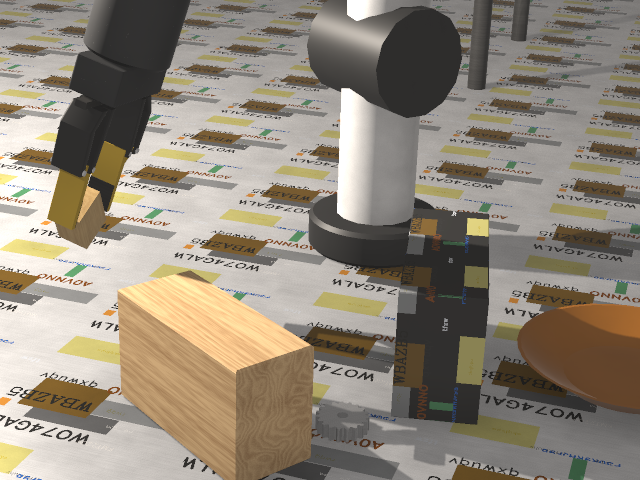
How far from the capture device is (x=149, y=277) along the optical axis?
42.15 inches

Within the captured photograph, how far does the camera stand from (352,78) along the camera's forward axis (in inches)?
41.71

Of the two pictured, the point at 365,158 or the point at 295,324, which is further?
the point at 365,158

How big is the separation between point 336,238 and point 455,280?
0.286 meters

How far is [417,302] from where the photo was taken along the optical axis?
0.813 meters

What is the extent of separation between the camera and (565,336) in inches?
37.74

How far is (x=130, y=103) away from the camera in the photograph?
94.9cm

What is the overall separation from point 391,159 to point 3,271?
15.03 inches

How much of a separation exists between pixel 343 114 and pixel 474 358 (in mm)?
357

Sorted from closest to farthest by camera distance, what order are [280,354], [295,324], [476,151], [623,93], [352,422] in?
[280,354]
[352,422]
[295,324]
[476,151]
[623,93]

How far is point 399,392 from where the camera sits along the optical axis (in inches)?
33.15

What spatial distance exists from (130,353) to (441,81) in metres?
0.415

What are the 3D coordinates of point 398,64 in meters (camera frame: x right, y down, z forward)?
(0.071, -0.159, 1.034)

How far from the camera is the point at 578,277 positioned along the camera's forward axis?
1.101 meters

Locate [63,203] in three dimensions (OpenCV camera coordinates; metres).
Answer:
(-0.207, -0.029, 0.921)

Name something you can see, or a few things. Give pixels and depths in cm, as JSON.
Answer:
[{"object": "gear", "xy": [342, 422], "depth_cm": 82.1}]

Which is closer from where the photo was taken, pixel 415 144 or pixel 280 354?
pixel 280 354

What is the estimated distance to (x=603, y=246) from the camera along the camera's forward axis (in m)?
1.177
